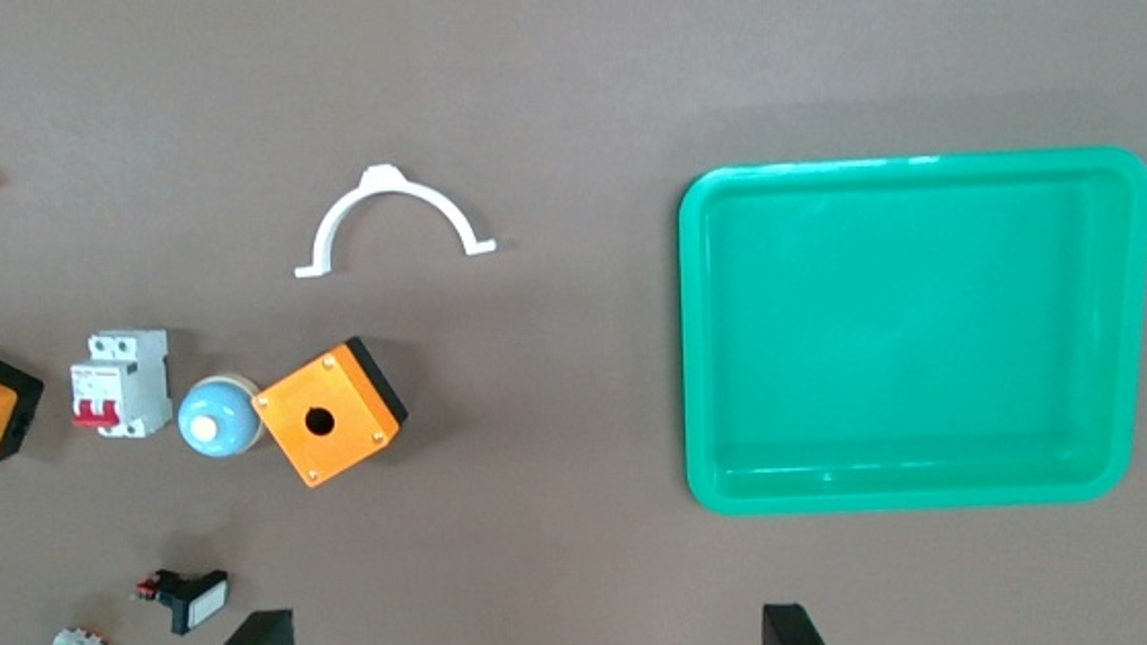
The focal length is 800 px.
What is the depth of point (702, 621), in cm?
66.0
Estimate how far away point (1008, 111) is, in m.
0.568
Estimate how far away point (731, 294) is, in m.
0.602
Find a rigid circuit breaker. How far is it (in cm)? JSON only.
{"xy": [117, 389], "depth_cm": 56.8}
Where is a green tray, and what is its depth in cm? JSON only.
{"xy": [912, 329], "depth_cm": 60.2}
